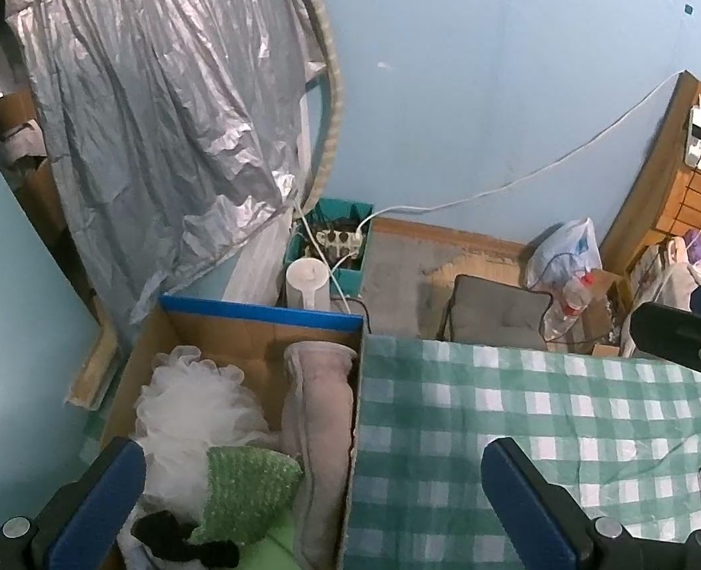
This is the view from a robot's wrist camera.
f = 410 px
Q: How far is pixel <217, 524> from where the picture was taken?
A: Pixel <217, 524> sits about 28.3 cm away.
Q: How do pixel <225, 8> and pixel <237, 431> compare, which is closer to the camera?
A: It looks like pixel <237, 431> is nearer.
Q: Work out how far pixel <592, 504> is from the camera's viewpoint.
A: Pixel <592, 504> sits about 37.3 cm away.
Q: From the camera's point of view, which is nearer: pixel <392, 222> or pixel <100, 360>?
A: The closer one is pixel <100, 360>.
Q: So how far away from us is pixel <288, 437> in this picture?
A: Pixel <288, 437> sits about 33.7 cm away.
Q: Please determine how far apart pixel <392, 222> and pixel <217, 524> are.
A: About 139.3 cm.
Q: how far pixel <225, 8> from pixel <288, 437>
A: My estimate is 61.3 cm.
